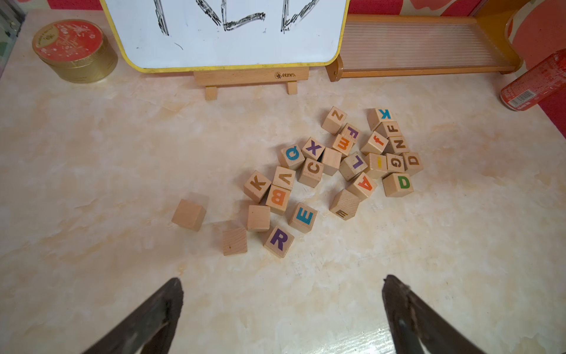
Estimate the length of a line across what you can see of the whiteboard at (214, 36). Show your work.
Real size ~ 34.2 cm
Endpoints: (115, 36), (341, 36)
Size in pixels = 341 - 115 = 226 px
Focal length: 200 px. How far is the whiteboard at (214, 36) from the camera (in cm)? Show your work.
Distance = focal length * real size / size in pixels = 200 * 34.2 / 226 = 30.3 cm
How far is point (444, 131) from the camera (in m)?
0.41
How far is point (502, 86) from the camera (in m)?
0.49
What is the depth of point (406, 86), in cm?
44.6
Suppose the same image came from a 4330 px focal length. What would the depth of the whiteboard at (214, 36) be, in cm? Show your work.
Distance = focal length * real size / size in pixels = 4330 * 34.2 / 226 = 655.2 cm
